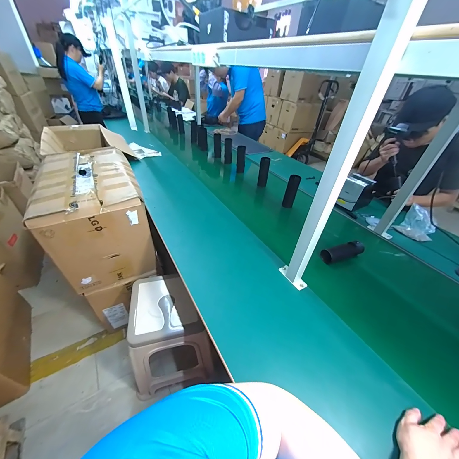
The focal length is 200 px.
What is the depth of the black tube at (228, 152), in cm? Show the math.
Opposite edges: (228, 137), (228, 164)
Real size: about 19.9 cm
Size in pixels = 164 - 137 = 27 px
Distance from the camera = focal length * real size / size in pixels = 200 * 19.9 / 27 = 147.4 cm
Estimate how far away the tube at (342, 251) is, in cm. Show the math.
Opposite edges: (321, 258), (364, 246)
Real size: about 17.2 cm
Size in pixels = sqrt((364 - 321)^2 + (258 - 246)^2) = 45 px
Distance from the camera = focal length * real size / size in pixels = 200 * 17.2 / 45 = 76.4 cm
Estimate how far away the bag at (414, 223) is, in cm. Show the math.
Opposite edges: (405, 215), (431, 239)
Real size: about 15.5 cm
Size in pixels = sqrt((431 - 405)^2 + (239 - 215)^2) = 35 px
Distance from the camera = focal length * real size / size in pixels = 200 * 15.5 / 35 = 88.6 cm
